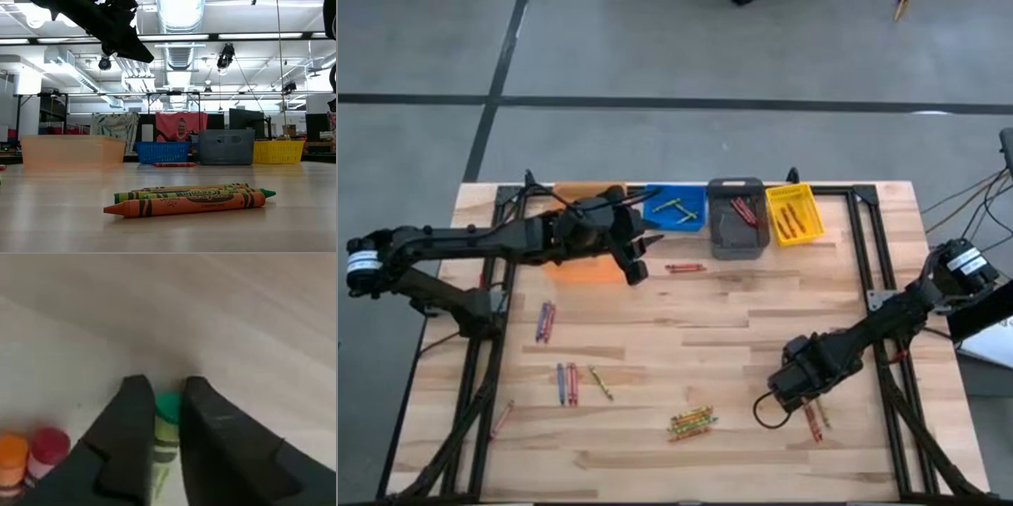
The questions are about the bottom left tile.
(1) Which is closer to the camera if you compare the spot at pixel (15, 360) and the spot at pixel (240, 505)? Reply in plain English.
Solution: Weighing the spot at pixel (15, 360) against the spot at pixel (240, 505) for camera distance, the nearer is the spot at pixel (240, 505).
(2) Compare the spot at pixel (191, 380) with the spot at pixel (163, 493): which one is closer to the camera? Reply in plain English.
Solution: Between the spot at pixel (163, 493) and the spot at pixel (191, 380), the nearer to the camera turns out to be the spot at pixel (191, 380).
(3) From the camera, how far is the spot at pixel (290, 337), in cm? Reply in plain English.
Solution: From where the picture was taken, the spot at pixel (290, 337) is about 10.6 cm away.
